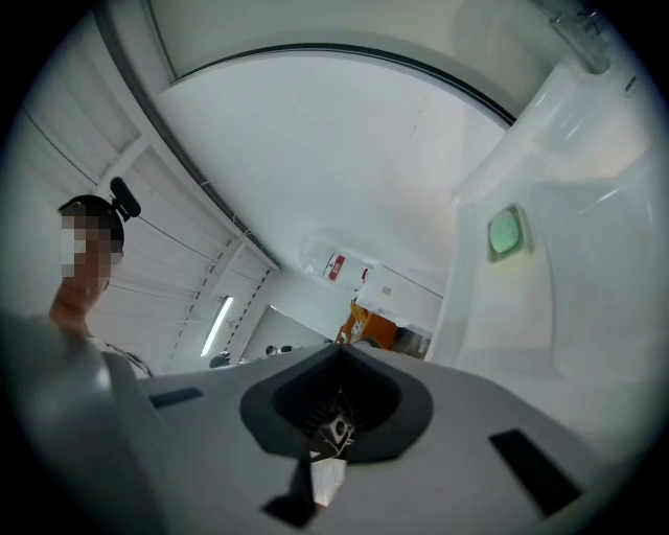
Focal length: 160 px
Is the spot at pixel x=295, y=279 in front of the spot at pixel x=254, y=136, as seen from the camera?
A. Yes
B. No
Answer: B
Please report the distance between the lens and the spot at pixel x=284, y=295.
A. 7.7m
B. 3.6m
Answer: B
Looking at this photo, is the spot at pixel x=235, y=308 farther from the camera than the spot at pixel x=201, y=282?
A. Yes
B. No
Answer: A
